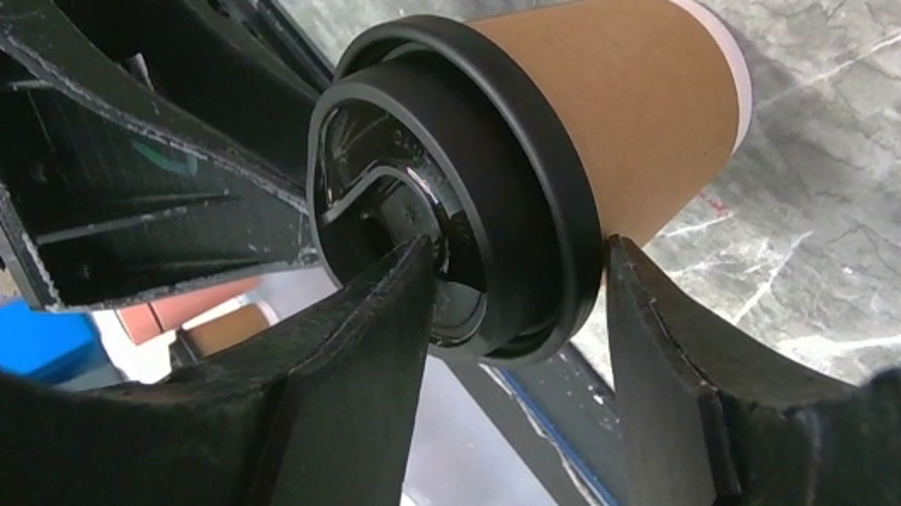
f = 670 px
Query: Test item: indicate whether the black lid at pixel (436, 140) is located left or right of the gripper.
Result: left
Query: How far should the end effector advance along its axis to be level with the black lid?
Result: roughly 8 mm
